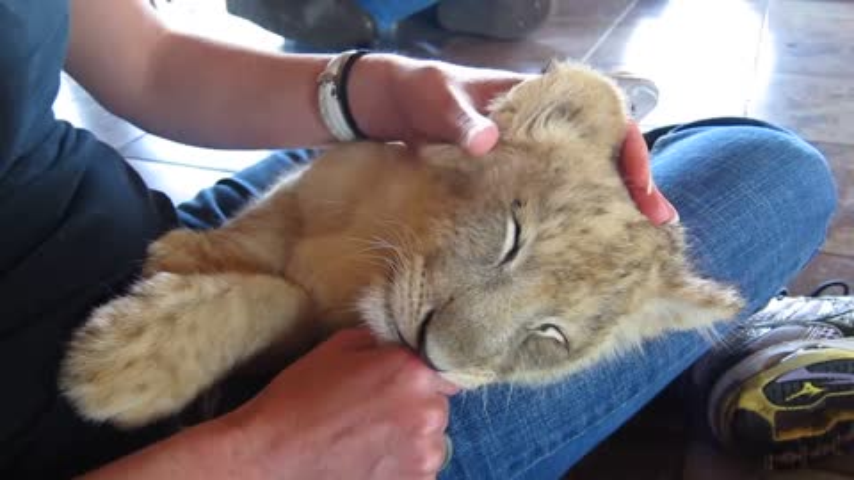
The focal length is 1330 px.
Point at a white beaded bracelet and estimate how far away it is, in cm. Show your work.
Pixel: (338, 96)
Opposite edges: (337, 56), (338, 141)
Apparent span = sqrt((338 - 337)**2 + (141 - 56)**2) = 85 px
Real span ~ 6.2 cm
Depth = focal length * real span / apparent span = 1330 * 6.2 / 85 = 97.0 cm
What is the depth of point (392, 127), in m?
0.95
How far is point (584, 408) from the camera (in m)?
0.90
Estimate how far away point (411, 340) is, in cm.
81.0
